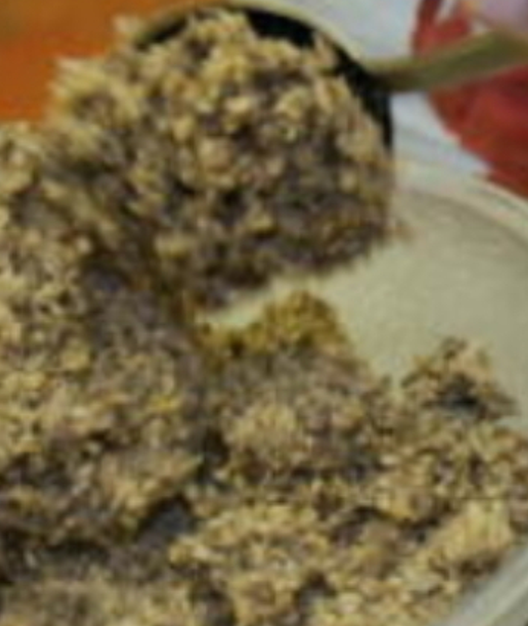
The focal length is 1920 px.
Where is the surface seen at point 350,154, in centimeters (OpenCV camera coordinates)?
(3, -5, 63)

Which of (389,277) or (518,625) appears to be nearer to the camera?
(518,625)

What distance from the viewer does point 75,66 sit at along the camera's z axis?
63 centimetres

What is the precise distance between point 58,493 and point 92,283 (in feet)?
0.24

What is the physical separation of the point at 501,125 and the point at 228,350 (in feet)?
0.91

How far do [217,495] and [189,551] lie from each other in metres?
0.03

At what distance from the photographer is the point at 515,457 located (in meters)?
0.63

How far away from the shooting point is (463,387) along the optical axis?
0.66 metres

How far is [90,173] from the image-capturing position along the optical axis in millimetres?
636

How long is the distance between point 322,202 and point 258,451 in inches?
3.4

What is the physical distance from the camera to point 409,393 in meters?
0.67

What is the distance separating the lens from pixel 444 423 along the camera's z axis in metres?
0.66

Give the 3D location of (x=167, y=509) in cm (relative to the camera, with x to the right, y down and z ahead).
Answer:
(-3, 7, 65)

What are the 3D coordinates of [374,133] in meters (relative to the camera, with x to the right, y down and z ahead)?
(0.04, -0.06, 0.64)

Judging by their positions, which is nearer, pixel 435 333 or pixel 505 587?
pixel 505 587

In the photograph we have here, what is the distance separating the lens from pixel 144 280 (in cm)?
66

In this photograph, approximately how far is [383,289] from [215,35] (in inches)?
5.8

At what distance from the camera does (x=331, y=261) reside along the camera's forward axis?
653mm

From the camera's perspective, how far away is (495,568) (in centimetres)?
60

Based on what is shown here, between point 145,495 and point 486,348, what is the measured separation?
0.47 ft
